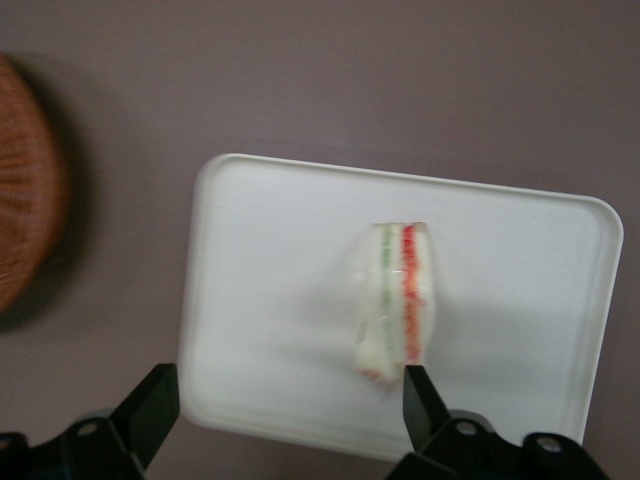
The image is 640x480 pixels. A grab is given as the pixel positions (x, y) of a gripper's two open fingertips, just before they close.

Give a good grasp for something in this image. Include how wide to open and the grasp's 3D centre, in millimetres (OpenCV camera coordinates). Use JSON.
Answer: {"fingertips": [[348, 311], [445, 311]], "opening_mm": 88, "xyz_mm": [68, 61, 357]}

